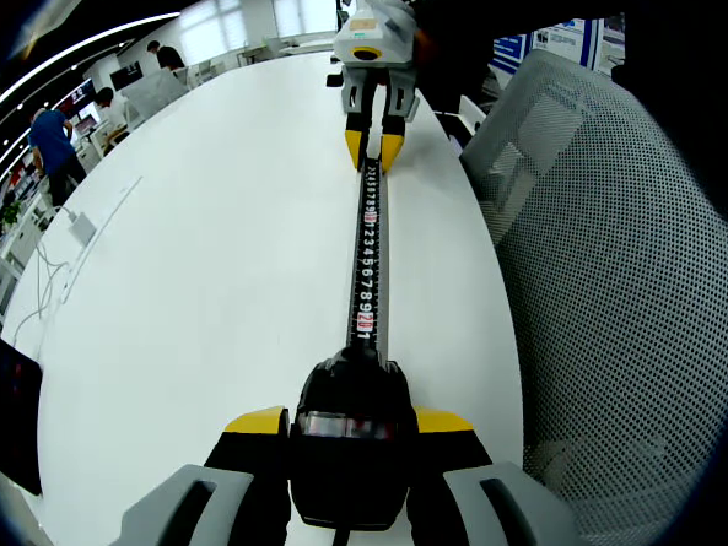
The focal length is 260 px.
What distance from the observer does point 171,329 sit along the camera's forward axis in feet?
0.600

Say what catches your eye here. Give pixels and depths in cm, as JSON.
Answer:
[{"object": "case", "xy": [351, 464], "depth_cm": 6.6}]

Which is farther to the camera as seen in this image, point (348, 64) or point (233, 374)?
point (348, 64)

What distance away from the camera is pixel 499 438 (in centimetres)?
13.0

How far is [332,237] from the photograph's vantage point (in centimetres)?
23.0

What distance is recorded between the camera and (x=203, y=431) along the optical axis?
0.136 meters

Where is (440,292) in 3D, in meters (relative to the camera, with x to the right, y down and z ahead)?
(0.058, 0.015, 0.195)

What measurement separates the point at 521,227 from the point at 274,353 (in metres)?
0.260

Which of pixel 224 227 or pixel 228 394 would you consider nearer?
pixel 228 394

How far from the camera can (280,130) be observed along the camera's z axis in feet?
1.252

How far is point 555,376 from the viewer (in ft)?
0.503

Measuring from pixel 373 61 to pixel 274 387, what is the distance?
312mm

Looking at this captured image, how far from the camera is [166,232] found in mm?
257

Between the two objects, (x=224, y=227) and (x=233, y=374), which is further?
(x=224, y=227)

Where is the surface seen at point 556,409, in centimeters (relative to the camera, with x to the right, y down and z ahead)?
(14.7, 10.1, 13.7)

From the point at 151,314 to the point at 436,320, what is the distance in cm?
26.1

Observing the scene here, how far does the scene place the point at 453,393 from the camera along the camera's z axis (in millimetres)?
152

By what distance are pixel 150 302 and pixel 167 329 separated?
1.93 inches
